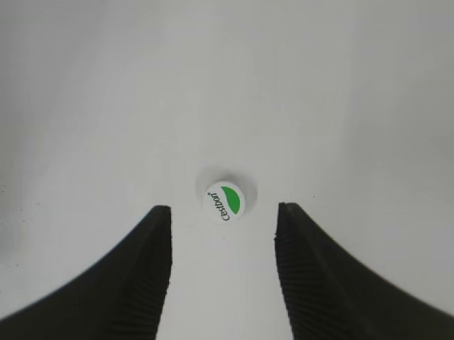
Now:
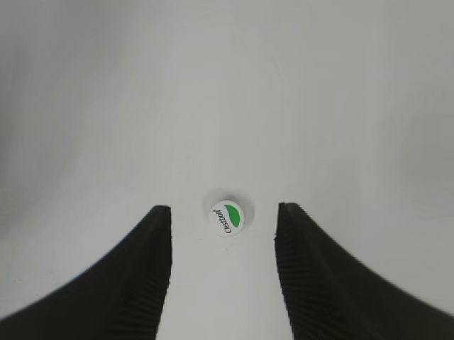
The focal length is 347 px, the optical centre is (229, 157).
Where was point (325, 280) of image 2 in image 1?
on the gripper
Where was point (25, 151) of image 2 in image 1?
out of view
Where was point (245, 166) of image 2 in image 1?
[246, 140]
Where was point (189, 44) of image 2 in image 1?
out of view
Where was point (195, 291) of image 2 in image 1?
[187, 287]
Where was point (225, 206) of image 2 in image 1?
[222, 188]
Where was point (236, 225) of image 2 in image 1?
[235, 211]
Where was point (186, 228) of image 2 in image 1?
[176, 214]
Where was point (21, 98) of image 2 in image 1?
out of view
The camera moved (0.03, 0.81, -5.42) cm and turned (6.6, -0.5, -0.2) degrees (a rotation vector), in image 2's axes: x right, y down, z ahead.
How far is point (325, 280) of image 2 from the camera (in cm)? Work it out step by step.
In image 1: it moves with the camera, so can't triangulate
Depth ≈ 7.5 cm
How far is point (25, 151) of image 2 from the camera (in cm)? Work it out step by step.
In image 1: out of view, so can't triangulate
Depth ≈ 30.6 cm
